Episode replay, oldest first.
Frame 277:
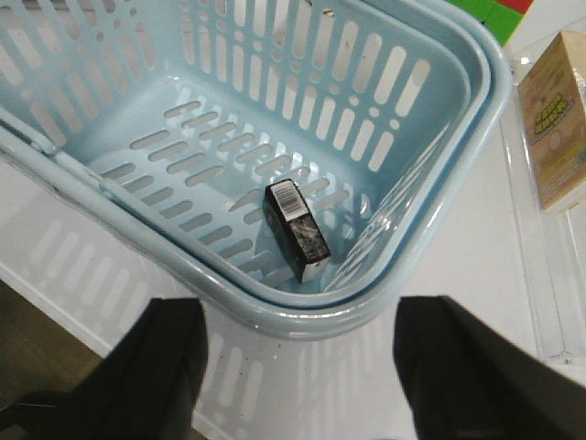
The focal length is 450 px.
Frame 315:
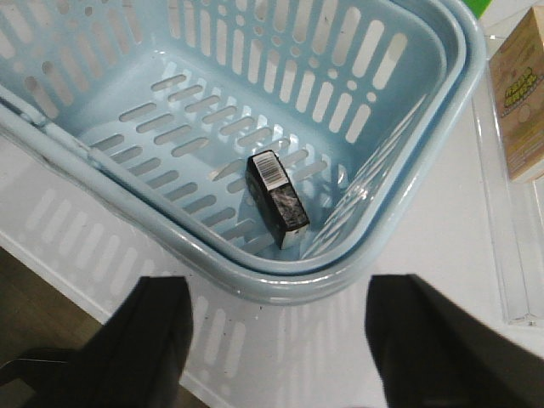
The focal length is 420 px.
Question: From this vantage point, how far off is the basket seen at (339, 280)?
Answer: 0.186 meters

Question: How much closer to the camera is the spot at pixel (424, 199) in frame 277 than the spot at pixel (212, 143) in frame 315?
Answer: 0.192 meters

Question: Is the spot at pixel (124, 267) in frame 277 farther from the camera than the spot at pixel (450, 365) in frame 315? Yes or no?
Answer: yes

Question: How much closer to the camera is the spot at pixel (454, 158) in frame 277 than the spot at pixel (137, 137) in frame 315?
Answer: 0.174 meters

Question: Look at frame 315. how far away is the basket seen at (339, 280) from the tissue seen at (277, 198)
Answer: 0.154 meters

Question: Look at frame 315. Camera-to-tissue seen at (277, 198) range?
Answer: 0.334 meters

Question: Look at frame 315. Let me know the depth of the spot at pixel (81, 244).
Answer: 0.370 meters

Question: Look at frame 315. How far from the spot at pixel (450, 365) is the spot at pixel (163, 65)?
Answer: 0.427 meters

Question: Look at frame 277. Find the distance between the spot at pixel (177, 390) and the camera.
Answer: 0.085 meters

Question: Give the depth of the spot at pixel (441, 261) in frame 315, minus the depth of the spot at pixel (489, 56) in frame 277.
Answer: 0.122 meters

